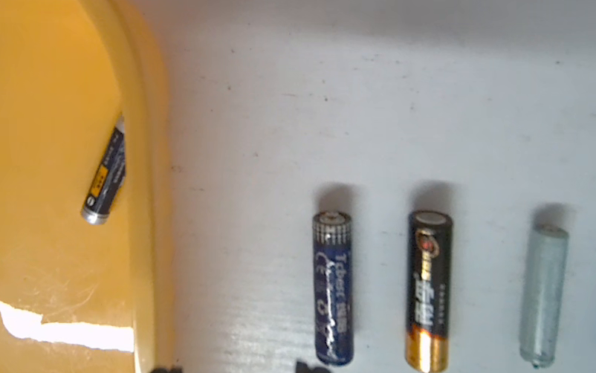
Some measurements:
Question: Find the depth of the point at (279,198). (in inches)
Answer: 7.0 in

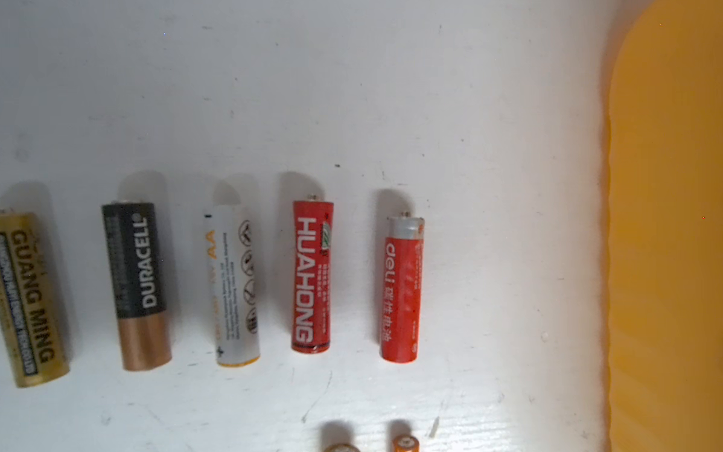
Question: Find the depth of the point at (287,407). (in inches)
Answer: 5.6 in

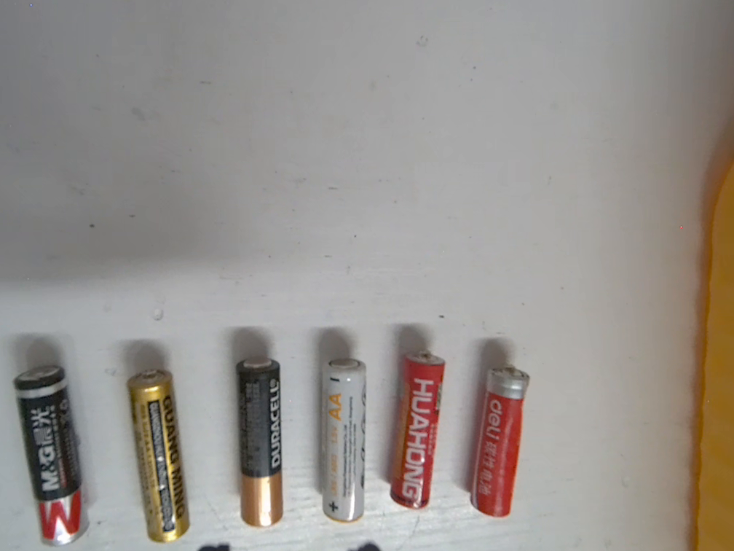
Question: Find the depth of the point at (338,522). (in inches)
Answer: 6.7 in

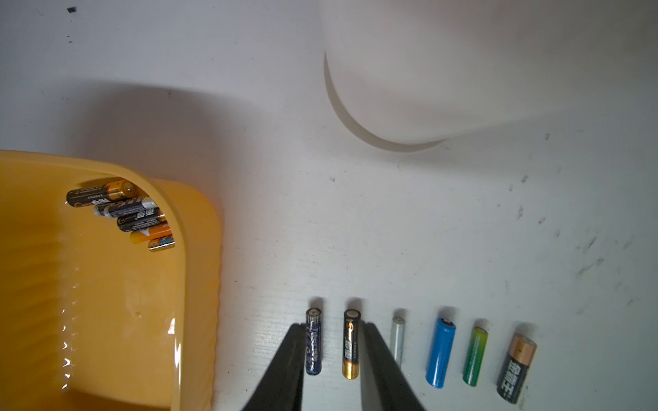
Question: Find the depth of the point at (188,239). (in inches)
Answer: 5.1 in

